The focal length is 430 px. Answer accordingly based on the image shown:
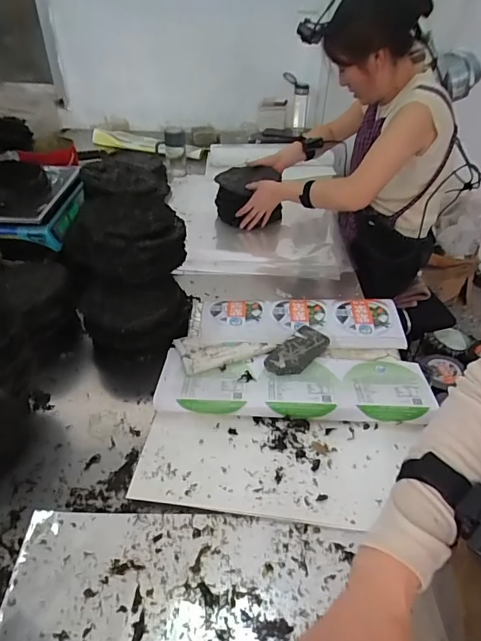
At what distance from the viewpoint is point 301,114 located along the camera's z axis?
6.565 ft

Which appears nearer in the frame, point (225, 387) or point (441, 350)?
point (225, 387)

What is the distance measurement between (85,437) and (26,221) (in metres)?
0.578

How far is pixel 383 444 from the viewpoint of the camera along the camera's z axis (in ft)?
2.456

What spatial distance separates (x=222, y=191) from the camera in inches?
52.38

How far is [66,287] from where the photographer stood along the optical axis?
2.903 ft

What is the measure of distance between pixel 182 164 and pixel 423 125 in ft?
3.342

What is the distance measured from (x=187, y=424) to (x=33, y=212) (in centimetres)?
72.2

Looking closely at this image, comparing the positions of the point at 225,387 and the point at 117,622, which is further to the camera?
the point at 225,387

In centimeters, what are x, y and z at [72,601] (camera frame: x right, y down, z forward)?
(-21.6, 36.2, 55.5)

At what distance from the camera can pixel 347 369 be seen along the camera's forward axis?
852 mm

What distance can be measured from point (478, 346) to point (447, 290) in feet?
1.768

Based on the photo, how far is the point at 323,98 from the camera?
6.314 ft

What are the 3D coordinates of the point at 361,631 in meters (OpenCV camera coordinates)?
(0.081, 0.208, 0.289)

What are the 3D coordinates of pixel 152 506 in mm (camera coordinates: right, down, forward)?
(-133, 282, 654)

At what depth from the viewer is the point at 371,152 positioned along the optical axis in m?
1.066

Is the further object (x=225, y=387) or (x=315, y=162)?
(x=315, y=162)

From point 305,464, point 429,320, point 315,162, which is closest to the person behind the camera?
point 305,464

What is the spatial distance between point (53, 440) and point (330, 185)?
838mm

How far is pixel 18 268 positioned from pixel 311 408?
2.434 ft

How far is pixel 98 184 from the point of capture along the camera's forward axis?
3.592 ft

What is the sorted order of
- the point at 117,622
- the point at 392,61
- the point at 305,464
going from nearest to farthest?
1. the point at 117,622
2. the point at 305,464
3. the point at 392,61

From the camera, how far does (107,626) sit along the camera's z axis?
0.535 m
